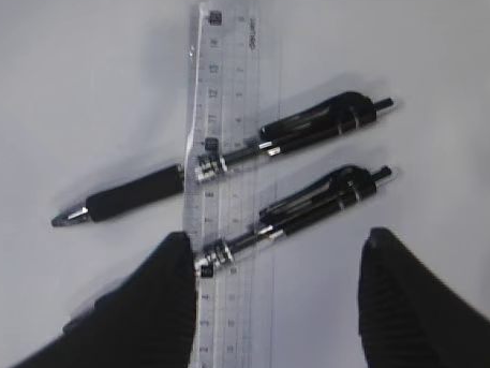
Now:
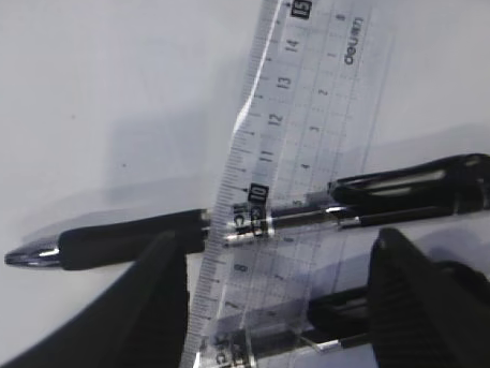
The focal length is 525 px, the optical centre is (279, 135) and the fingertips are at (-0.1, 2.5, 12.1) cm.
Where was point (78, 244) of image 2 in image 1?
[99, 201]
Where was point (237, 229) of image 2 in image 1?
[202, 170]
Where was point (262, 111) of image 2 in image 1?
[203, 89]
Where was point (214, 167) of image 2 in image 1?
[179, 133]
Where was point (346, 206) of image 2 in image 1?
[270, 142]
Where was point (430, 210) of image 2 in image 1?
[324, 134]
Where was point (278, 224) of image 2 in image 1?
[229, 163]
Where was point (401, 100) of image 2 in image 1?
[293, 66]
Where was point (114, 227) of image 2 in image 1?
[122, 187]
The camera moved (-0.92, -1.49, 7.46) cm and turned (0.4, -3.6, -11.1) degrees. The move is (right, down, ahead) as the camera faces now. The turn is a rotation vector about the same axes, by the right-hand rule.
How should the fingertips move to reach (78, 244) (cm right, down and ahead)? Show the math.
Match in image 1: (99, 201)
Lens distortion: small
Without the rotation = (99, 201) rotated by (-0.4, 3.6, 11.1) degrees = (125, 171)
Shift in y = 171 - 244 = -73 px
Pixels from centre = 171 - 135 = 36 px
Depth = (focal length × move down - pixels from centre × move ahead) / shift = (525 × (-1.49) - 36 × 7.46) / (-73) = (-782.25 - 268.56) / (-73) = -1050.81 / (-73) = 14.4 cm
Right of the camera = (x - centre x) × depth / focal length = (78 - 279) × 14.4 / 525 = -5.5 cm
Down from the camera = (y - centre y) × depth / focal length = (244 - 135) × 14.4 / 525 = 3.0 cm
From the fingertips = (right, down, depth) - fingertips = (-5.5, 3.0, 14.4) - (-0.1, 2.5, 12.1) = (-5.4, 0.5, 2.3) cm
If I closed now, would that point be between the fingertips? no
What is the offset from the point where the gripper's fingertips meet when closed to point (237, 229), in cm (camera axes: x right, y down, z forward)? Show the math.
Match in image 1: (202, 170)
Lens distortion: small
Without the rotation = (202, 170) rotated by (-0.4, 3.6, 11.1) degrees = (230, 161)
Shift in y = 161 - 229 = -68 px
Pixels from centre = 161 - 135 = 26 px
Depth = (focal length × move down - pixels from centre × move ahead) / shift = (525 × (-1.49) - 26 × 7.46) / (-68) = (-782.25 - 193.96) / (-68) = -976.21 / (-68) = 14.4 cm
Right of the camera = (x - centre x) × depth / focal length = (237 - 279) × 14.4 / 525 = -1.2 cm
Down from the camera = (y - centre y) × depth / focal length = (229 - 135) × 14.4 / 525 = 2.6 cm
From the fingertips = (right, down, depth) - fingertips = (-1.2, 2.6, 14.4) - (-0.1, 2.5, 12.1) = (-1.1, 0.1, 2.3) cm
If I closed now, would that point be between the fingertips? no
